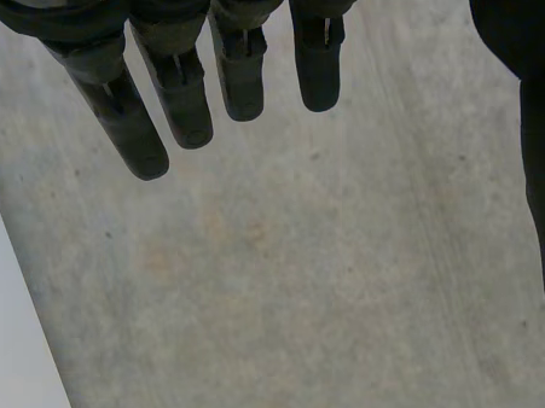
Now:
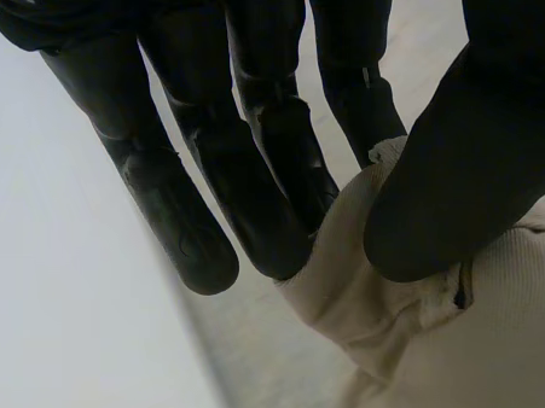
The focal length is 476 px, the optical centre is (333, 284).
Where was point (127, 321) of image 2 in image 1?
out of view
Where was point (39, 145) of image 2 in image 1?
out of view
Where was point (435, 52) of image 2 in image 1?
out of view
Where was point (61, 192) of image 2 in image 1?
out of view
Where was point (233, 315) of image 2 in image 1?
[42, 186]
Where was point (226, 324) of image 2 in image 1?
[32, 193]
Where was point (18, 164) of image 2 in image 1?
out of view
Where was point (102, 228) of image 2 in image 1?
out of view
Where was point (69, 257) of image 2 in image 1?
out of view
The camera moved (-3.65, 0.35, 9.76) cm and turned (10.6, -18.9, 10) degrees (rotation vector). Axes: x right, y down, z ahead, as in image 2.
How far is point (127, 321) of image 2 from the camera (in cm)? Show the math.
In image 1: out of view, so can't triangulate
Depth ~ 53.6 cm
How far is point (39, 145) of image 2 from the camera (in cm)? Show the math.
In image 1: out of view, so can't triangulate
Depth ~ 52.6 cm
